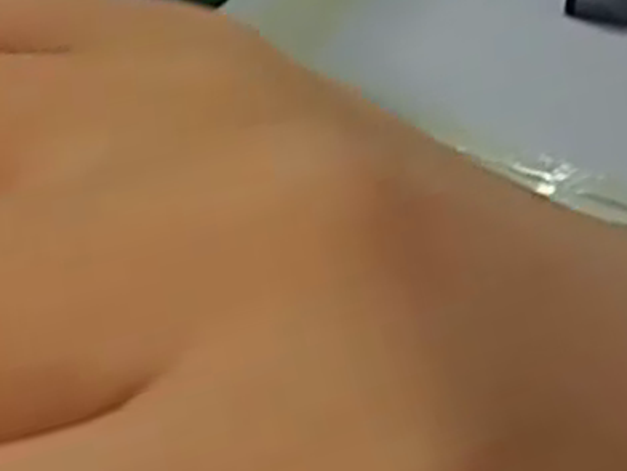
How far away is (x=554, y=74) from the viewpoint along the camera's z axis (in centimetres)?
100.9

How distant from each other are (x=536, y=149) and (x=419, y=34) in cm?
15.5

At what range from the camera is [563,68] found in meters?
1.01

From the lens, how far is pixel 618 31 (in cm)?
104.1

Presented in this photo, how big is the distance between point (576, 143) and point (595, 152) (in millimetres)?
24

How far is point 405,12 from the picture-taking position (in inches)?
41.88

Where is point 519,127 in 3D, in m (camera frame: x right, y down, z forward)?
(0.173, -0.091, 1.018)

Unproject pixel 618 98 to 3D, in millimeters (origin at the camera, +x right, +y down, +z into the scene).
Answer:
(243, -110, 970)

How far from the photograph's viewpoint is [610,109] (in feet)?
3.16

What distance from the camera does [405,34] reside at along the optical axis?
1063 mm

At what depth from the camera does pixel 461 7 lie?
1071mm

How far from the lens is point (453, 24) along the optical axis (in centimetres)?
106.6

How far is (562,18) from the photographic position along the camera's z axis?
1.06 metres

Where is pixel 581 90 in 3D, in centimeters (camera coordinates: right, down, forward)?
(21.9, -11.9, 99.0)
